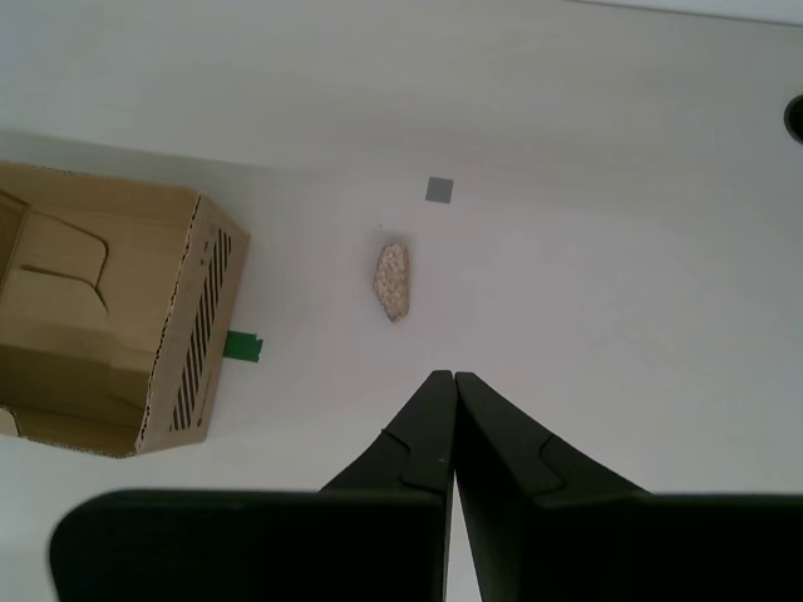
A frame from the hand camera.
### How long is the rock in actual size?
7.4 cm

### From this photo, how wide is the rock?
3.4 cm

